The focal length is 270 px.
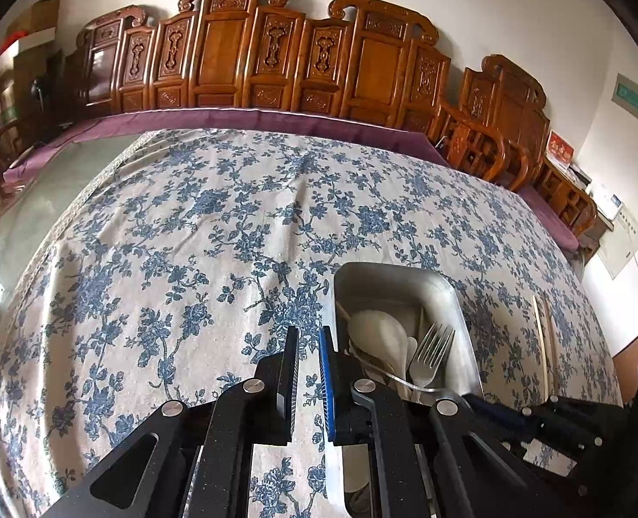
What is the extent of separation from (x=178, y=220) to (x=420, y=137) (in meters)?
1.133

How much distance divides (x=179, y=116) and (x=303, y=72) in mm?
560

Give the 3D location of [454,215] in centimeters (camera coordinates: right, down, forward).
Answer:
(25.1, -8.2, 44.1)

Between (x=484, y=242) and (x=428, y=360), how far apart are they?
0.298 meters

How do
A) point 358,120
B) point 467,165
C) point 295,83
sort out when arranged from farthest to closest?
1. point 358,120
2. point 295,83
3. point 467,165

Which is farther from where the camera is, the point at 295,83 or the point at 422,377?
the point at 295,83

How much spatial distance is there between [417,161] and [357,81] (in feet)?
2.271

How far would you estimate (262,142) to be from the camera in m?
0.497

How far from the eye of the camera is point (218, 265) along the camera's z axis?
26.8 cm

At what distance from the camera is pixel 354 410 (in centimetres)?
7.1

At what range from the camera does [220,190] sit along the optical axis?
36.1 cm

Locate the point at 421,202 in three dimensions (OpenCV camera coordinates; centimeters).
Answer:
(18.2, -10.1, 44.2)

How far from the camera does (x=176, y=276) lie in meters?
0.249

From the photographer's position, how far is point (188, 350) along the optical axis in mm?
200

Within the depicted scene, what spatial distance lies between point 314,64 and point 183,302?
1.149 metres

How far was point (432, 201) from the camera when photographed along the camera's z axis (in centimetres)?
45.5

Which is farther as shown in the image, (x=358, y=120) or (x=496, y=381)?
(x=358, y=120)

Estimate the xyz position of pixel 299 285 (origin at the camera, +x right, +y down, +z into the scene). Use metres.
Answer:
(-0.020, 0.027, 0.272)

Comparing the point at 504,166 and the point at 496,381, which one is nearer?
the point at 496,381

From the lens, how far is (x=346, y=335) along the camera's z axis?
0.716 feet

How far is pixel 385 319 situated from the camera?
0.712ft

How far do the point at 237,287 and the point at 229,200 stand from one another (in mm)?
150

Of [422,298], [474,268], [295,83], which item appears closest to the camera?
[422,298]
